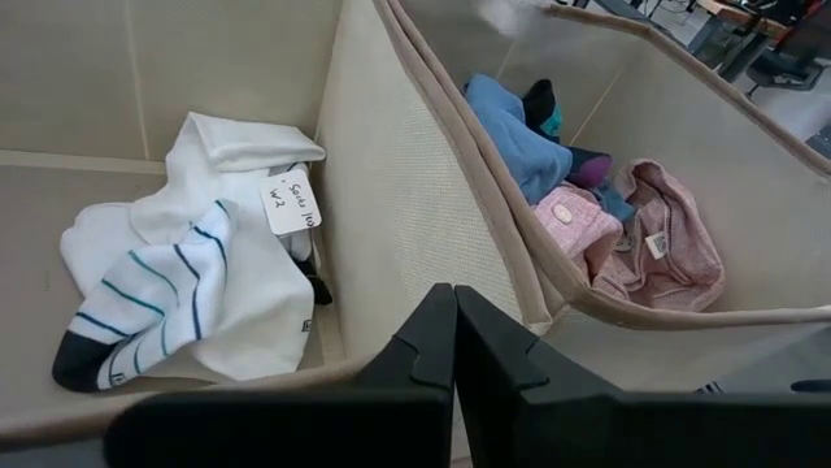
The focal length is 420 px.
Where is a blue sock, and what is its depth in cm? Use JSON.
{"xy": [521, 137], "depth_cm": 31.6}
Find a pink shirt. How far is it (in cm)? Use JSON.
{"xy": [675, 241], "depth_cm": 36.2}
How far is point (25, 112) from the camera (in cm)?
31.5
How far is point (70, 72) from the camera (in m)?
0.302
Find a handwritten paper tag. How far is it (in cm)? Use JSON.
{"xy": [288, 196], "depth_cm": 31.6}
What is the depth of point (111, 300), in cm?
24.1
